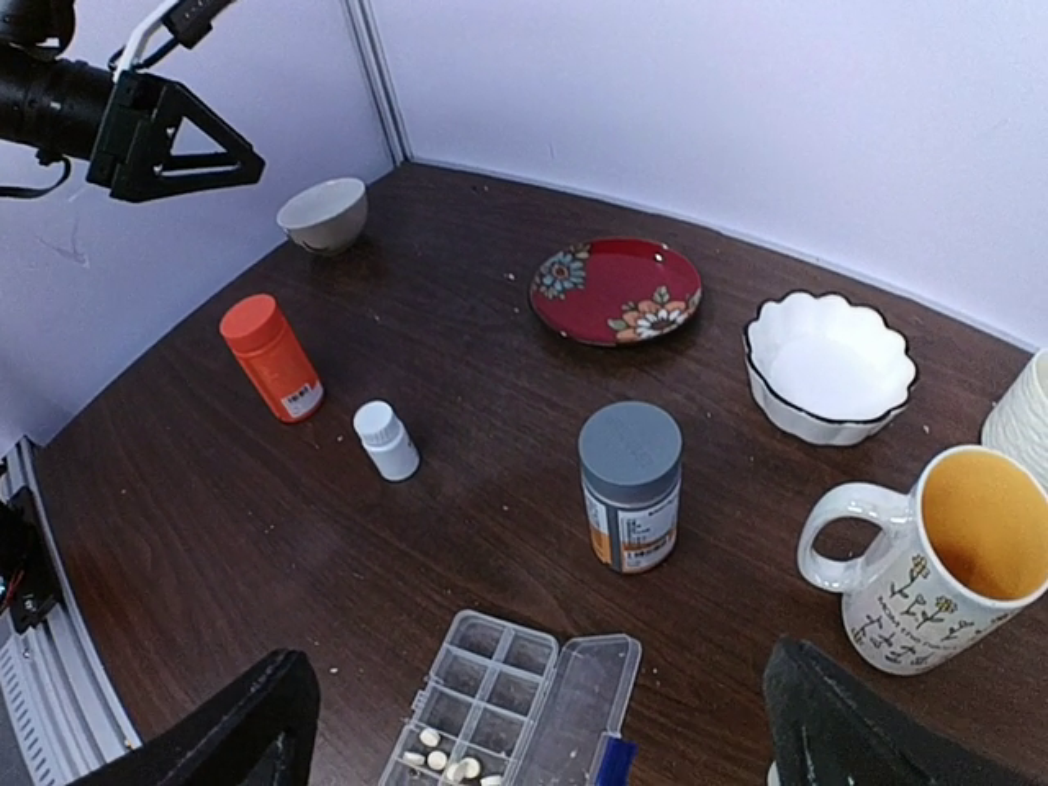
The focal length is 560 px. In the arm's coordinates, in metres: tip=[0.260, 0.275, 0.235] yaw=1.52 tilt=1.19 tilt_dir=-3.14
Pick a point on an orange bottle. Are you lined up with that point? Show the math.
Orange bottle: pixel (256, 331)
Going straight down, the gripper lands at: (593, 764)
Gap right in the image ≈ -0.231 m
Gap up in the image ≈ 0.280 m
Image right, in the arm's axes = (cos(yaw), sin(yaw)) = (cos(1.52), sin(1.52)) = (0.051, 0.999)
Image up, in the arm's axes = (-sin(yaw), cos(yaw)) = (-0.999, 0.051)
Move = gap right × image right + gap up × image up = -0.231 × (0.051, 0.999) + 0.280 × (-0.999, 0.051) = (-0.292, -0.216) m
New position = tip + move = (0.260, 0.275) + (-0.292, -0.216) = (-0.032, 0.059) m
Length of the move = √((-0.292)² + (-0.216)²) = 0.363 m
Lined up (within 0.02 m)? 0.363 ≥ 0.02, so no
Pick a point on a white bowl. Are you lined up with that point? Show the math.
White bowl: pixel (831, 372)
Going straight down, the gripper lands at: (593, 764)
Gap right in the image ≈ 0.210 m
Gap up in the image ≈ 0.263 m
Image right, in the arm's axes = (cos(yaw), sin(yaw)) = (cos(1.52), sin(1.52)) = (0.051, 0.999)
Image up, in the arm's axes = (-sin(yaw), cos(yaw)) = (-0.999, 0.051)
Move = gap right × image right + gap up × image up = 0.210 × (0.051, 0.999) + 0.263 × (-0.999, 0.051) = (-0.252, 0.223) m
New position = tip + move = (0.260, 0.275) + (-0.252, 0.223) = (0.008, 0.498) m
Length of the move = √((-0.252)² + 0.223²) = 0.337 m
Lined up (within 0.02 m)? 0.337 ≥ 0.02, so no
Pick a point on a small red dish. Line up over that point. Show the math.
Small red dish: pixel (619, 290)
Going straight down, the gripper lands at: (593, 764)
Gap right in the image ≈ 0.051 m
Gap up in the image ≈ 0.394 m
Image right, in the arm's axes = (cos(yaw), sin(yaw)) = (cos(1.52), sin(1.52)) = (0.051, 0.999)
Image up, in the arm's axes = (-sin(yaw), cos(yaw)) = (-0.999, 0.051)
Move = gap right × image right + gap up × image up = 0.051 × (0.051, 0.999) + 0.394 × (-0.999, 0.051) = (-0.391, 0.071) m
New position = tip + move = (0.260, 0.275) + (-0.391, 0.071) = (-0.131, 0.346) m
Length of the move = √((-0.391)² + 0.071²) = 0.397 m
Lined up before moving (within 0.02 m)? 0.397 ≥ 0.02, so no
